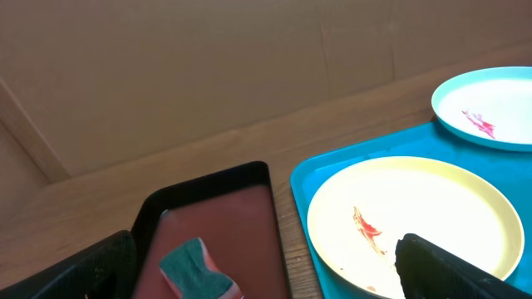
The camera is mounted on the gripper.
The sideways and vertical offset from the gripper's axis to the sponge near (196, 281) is 68 millimetres to the left and 157 millimetres down.
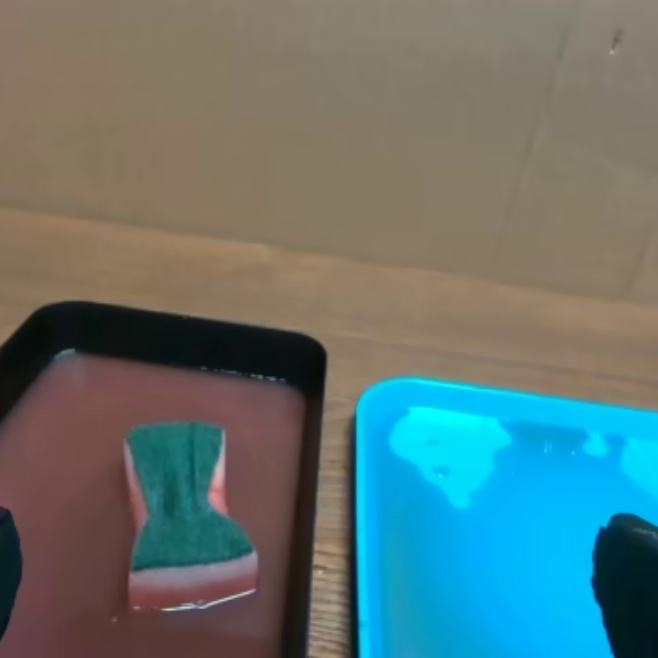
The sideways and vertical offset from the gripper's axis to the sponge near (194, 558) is 48 millimetres to the left and 123 millimetres down.
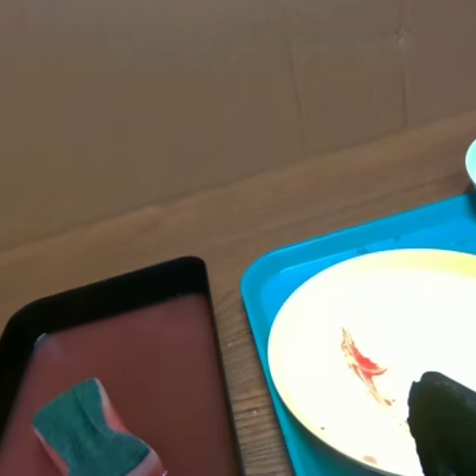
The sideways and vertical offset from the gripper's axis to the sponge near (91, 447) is 68 millimetres to the left and 157 millimetres down.
